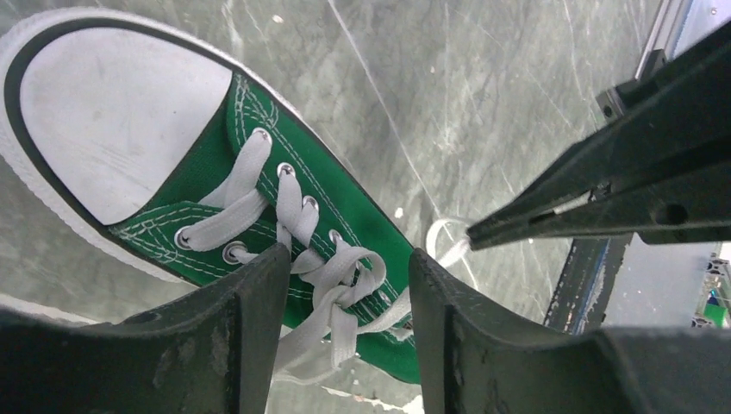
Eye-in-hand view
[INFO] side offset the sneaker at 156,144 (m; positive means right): -0.065
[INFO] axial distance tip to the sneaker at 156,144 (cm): 1.5
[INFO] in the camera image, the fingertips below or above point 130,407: above
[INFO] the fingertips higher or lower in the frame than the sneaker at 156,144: lower
